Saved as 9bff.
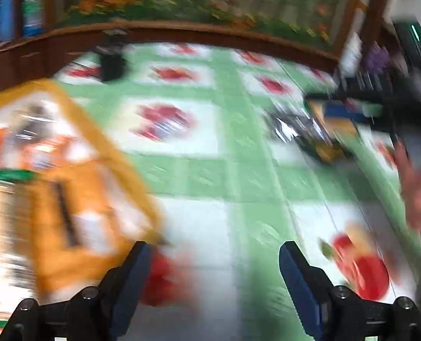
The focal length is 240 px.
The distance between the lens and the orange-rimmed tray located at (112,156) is 16.9 centimeters.
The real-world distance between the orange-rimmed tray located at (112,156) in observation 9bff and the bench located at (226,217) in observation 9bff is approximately 10.6 centimeters.
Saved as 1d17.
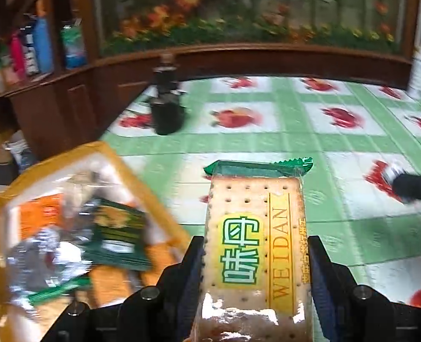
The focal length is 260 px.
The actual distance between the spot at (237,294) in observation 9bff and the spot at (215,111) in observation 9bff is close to 25.4 centimeters.
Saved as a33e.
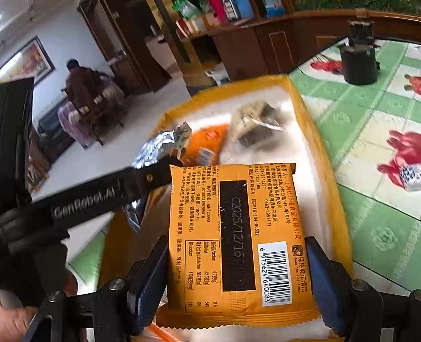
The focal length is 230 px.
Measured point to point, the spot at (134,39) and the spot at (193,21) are 201.7 centimeters apart.
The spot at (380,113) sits 21.4 centimeters from the camera.
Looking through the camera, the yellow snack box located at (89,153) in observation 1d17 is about 33.5 centimeters away.
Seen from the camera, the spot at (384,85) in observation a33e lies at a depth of 24.7 centimeters.
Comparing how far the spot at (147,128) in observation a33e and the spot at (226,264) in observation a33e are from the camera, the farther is the spot at (147,128) in observation a33e.
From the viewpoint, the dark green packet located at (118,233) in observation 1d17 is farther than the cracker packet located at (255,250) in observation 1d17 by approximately 9.7 centimeters.
